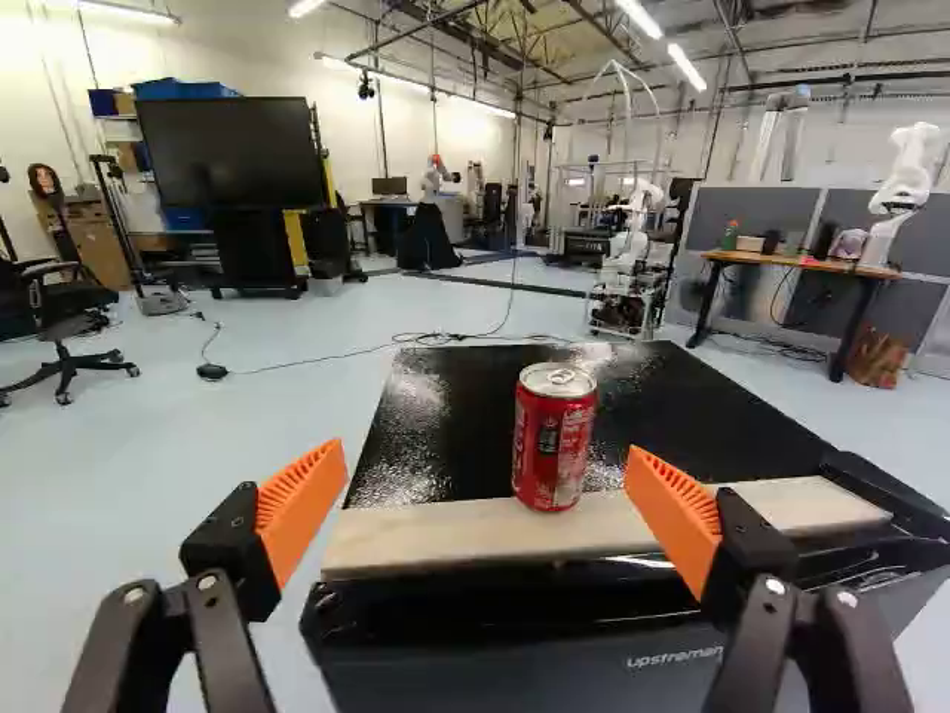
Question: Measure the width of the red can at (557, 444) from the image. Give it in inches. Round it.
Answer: around 2 in

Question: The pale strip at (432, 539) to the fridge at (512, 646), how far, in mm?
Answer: around 81 mm

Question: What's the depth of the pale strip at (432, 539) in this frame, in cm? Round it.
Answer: around 25 cm

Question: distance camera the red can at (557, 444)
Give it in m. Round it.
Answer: around 0.24 m

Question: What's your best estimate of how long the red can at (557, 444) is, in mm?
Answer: around 110 mm

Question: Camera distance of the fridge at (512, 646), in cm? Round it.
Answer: around 22 cm

